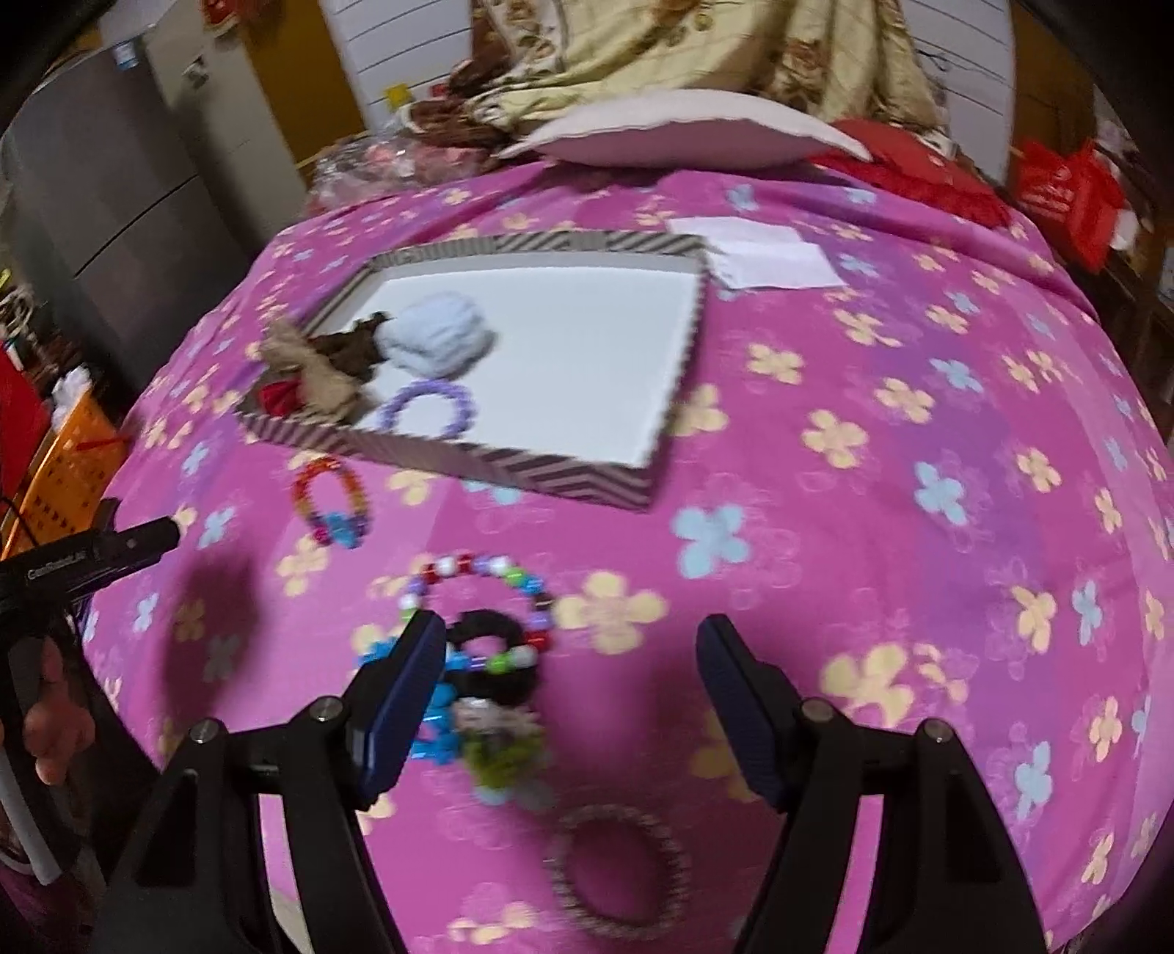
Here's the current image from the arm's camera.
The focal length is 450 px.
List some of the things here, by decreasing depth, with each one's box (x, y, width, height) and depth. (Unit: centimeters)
1. white paper: [668, 217, 177, 72], 30.7 cm
2. brown hair scrunchie: [309, 312, 81, 71], 30.3 cm
3. purple beaded bracelet: [379, 379, 95, 61], 28.0 cm
4. colorful beaded bracelet: [292, 456, 78, 93], 22.9 cm
5. colorful beaded bracelet: [399, 552, 155, 101], 18.5 cm

